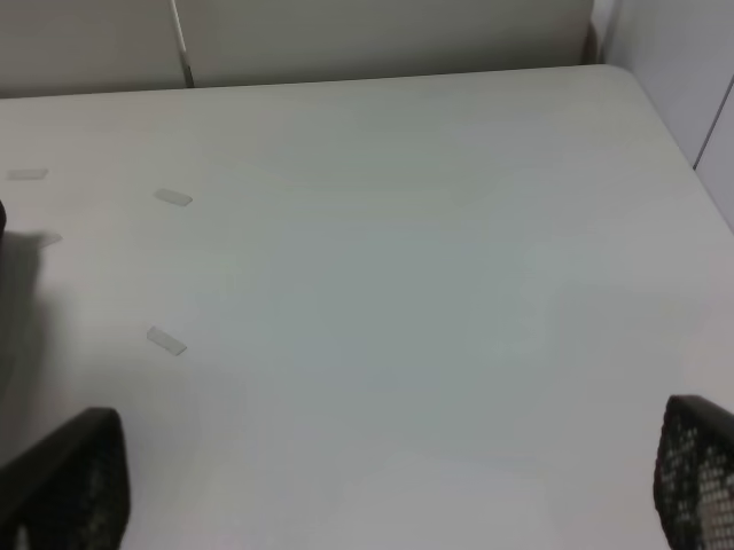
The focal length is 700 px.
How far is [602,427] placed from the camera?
413 mm

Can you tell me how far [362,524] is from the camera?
1.227 ft

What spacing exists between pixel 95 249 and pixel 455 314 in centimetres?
27.0

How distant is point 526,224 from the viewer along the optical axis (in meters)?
0.54

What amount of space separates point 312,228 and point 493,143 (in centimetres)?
18.6

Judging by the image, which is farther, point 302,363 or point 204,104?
point 204,104

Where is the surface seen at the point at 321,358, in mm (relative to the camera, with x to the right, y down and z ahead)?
(-31, 53, 451)

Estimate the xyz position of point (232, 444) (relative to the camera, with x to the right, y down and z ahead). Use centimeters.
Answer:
(-8.0, 9.8, 40.9)

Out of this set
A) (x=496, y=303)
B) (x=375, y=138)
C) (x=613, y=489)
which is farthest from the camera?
(x=375, y=138)

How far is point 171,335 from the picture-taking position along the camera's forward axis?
46.6cm

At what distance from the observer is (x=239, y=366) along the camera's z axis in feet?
1.47

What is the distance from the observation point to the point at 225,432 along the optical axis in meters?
0.41

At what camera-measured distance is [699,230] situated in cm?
53.0

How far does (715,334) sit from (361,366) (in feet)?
0.76

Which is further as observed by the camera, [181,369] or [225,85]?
[225,85]

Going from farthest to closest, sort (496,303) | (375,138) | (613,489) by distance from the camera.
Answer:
(375,138) → (496,303) → (613,489)

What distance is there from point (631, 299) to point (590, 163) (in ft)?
0.50

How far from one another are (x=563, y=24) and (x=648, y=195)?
0.795ft

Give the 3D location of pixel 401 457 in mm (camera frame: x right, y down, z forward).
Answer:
(19, 104, 401)

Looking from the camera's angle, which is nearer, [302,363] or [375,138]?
[302,363]

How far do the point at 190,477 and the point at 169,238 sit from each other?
0.662 ft

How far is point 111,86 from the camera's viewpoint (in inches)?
28.07

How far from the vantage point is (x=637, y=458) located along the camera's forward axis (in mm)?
397
